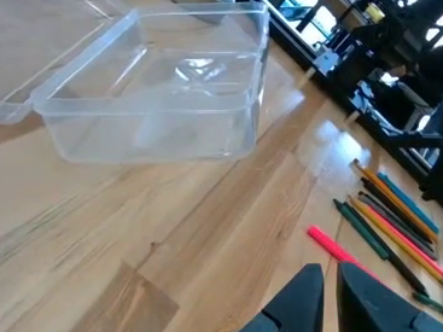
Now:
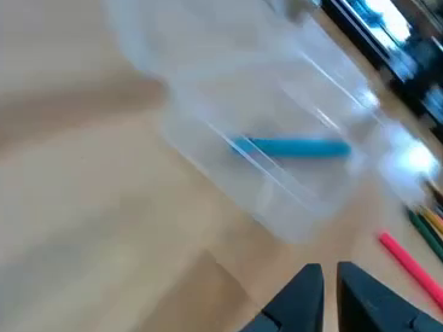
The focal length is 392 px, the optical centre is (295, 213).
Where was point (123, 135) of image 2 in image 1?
[27, 156]
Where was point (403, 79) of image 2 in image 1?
[328, 74]
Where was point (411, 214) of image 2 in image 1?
[342, 208]
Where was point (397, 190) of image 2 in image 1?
[327, 184]
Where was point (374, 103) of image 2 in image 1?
[301, 100]
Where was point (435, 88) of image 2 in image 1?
[361, 83]
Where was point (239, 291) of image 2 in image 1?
[165, 303]
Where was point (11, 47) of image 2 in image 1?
out of view
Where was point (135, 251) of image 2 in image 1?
[48, 276]
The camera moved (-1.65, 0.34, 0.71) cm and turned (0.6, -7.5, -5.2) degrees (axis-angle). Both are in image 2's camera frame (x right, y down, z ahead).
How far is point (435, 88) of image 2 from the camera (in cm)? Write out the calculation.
Match in image 1: (361, 83)
Lens distortion: small
Without the rotation = (361, 83) rotated by (-0.6, 7.5, 5.2) degrees = (427, 92)
Parallax in x = 427 - 435 = -8 px, too small to triangulate
Estimated depth ≈ 66.4 cm
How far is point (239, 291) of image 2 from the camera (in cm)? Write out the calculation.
Match in image 1: (165, 303)
Lens distortion: small
Without the rotation = (165, 303) rotated by (-0.6, 7.5, 5.2) degrees = (212, 295)
Parallax in x = 212 - 239 = -27 px
Pixels from centre = 212 - 295 = -83 px
Depth = (focal length · move right - pixels from centre · move ahead) / parallax = (392 · (-1.65) - (-83) · 0.71) / (-27) = (-646.8 - (-58.93)) / (-27) = -587.87 / (-27) = 21.8 cm
